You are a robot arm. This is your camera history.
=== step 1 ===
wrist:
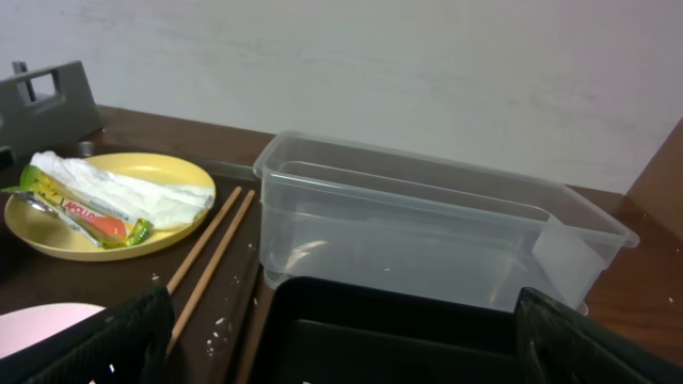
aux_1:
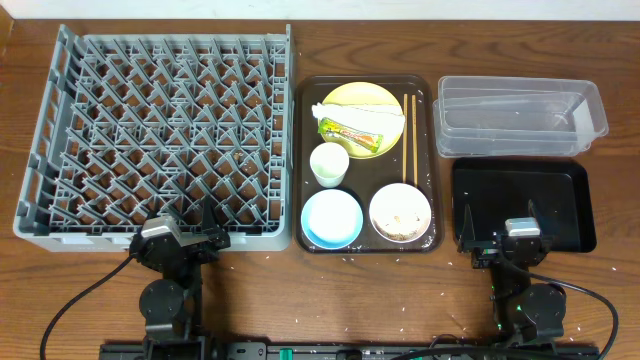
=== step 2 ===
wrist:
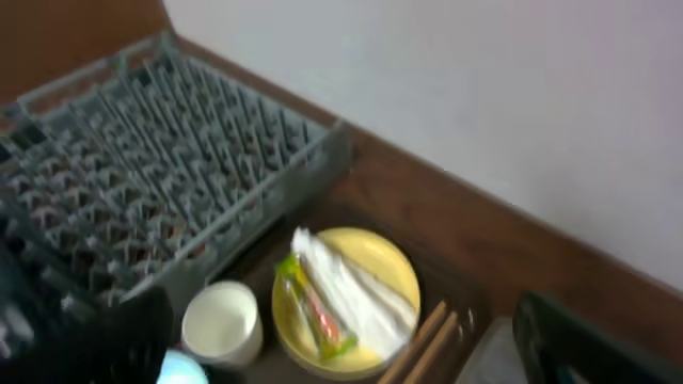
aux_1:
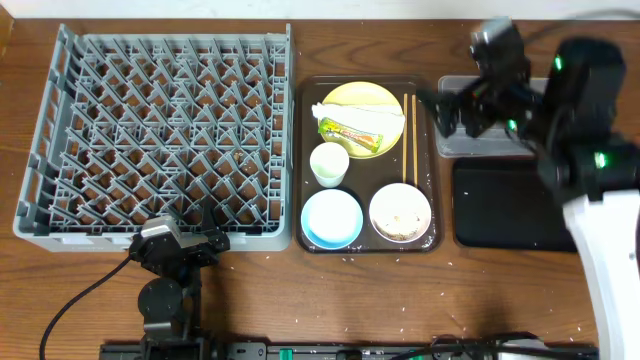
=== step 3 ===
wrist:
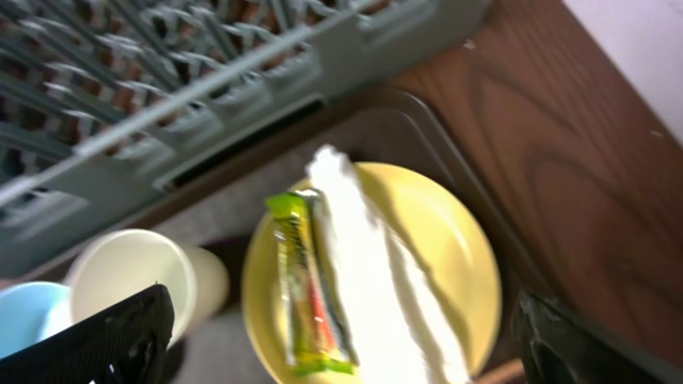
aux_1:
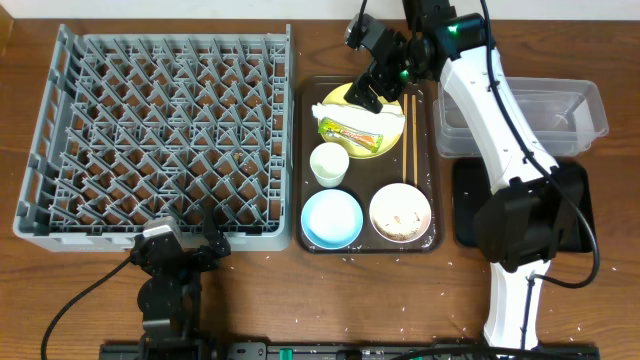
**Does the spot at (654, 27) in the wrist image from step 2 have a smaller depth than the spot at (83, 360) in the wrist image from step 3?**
No

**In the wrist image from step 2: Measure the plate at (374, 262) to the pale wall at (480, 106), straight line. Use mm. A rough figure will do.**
254 millimetres

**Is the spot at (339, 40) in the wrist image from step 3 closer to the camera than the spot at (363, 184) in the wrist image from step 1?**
Yes

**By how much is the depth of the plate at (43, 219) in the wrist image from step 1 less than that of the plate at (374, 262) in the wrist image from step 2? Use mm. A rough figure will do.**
148 millimetres

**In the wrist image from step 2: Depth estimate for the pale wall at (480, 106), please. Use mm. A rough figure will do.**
455 millimetres

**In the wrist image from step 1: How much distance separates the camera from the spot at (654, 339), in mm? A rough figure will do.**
343 millimetres

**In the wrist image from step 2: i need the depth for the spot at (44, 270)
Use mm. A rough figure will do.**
437 millimetres

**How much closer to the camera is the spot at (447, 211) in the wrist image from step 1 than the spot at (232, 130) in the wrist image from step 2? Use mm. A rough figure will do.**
377 millimetres

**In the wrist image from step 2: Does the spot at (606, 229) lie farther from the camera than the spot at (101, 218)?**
No

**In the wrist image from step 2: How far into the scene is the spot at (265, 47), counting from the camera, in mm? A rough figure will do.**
697 millimetres

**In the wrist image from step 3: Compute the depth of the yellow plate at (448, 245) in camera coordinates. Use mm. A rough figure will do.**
271 millimetres

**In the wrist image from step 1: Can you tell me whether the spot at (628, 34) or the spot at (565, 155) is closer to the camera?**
The spot at (628, 34)

